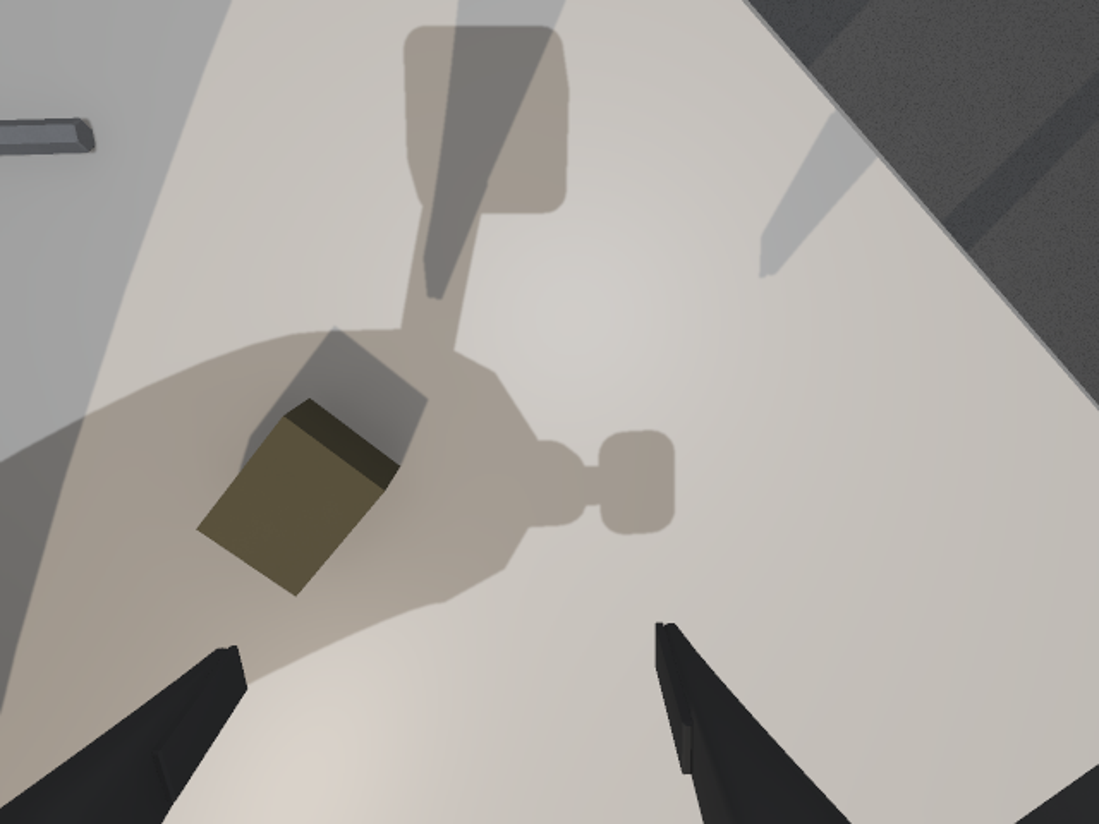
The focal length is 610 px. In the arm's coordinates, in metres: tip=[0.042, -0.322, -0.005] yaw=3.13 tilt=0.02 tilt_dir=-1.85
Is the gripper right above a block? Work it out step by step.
Block: at (299, 496)
Going straight down, the gripper lands at: (479, 515)
Error right in the image ≈ -0.047 m
Error up in the image ≈ 0.018 m
Image right, in the arm's axes = (cos(yaw), sin(yaw)) = (cos(3.13), sin(3.13)) = (-1.000, 0.012)
Image up, in the arm's axes = (-sin(yaw), cos(yaw)) = (-0.012, -1.000)
Move = error right · image right + error up · image up = -0.047 · (-1.000, 0.012) + 0.018 · (-0.012, -1.000) = (0.047, -0.019) m
Target = tip + move = (0.042, -0.322) + (0.047, -0.019) = (0.089, -0.341) m
Length of the move = √(0.047² + (-0.019)²) = 0.051 m
Lined up (within 0.02 m)? 0.051 ≥ 0.02, so no
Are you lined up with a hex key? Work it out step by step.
Hex key: at (45, 136)
Going straight down, the gripper lands at: (479, 515)
Error right in the image ≈ -0.101 m
Error up in the image ≈ 0.119 m
Image right, in the arm's axes = (cos(yaw), sin(yaw)) = (cos(3.13), sin(3.13)) = (-1.000, 0.012)
Image up, in the arm's axes = (-sin(yaw), cos(yaw)) = (-0.012, -1.000)
Move = error right · image right + error up · image up = -0.101 · (-1.000, 0.012) + 0.119 · (-0.012, -1.000) = (0.100, -0.120) m
Target = tip + move = (0.042, -0.322) + (0.100, -0.120) = (0.142, -0.442) m
Length of the move = √(0.100² + (-0.120)²) = 0.156 m
Lined up (within 0.02 m)? 0.156 ≥ 0.02, so no
